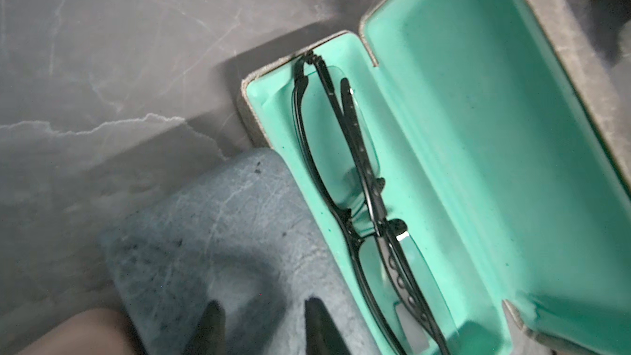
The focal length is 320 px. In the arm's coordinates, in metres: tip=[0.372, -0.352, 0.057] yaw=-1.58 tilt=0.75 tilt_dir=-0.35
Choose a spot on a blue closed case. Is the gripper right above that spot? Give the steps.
Blue closed case: at (214, 243)
Going straight down, the gripper lands at: (270, 307)
Offset right in the image ~ -0.018 m
Offset up in the image ~ 0.019 m
Image right, in the arm's axes = (cos(yaw), sin(yaw)) = (cos(-1.58), sin(-1.58)) = (-0.009, -1.000)
Image up, in the arm's axes = (-sin(yaw), cos(yaw)) = (1.000, -0.009)
Move = offset right * image right + offset up * image up = -0.018 * (-0.009, -1.000) + 0.019 * (1.000, -0.009) = (0.019, 0.018) m
New position = tip + move = (0.372, -0.352) + (0.019, 0.018) = (0.391, -0.334) m
Distance to move = sqrt(0.019**2 + 0.018**2) = 0.026 m
Lined up (within 0.02 m)? 0.026 >= 0.02, so no
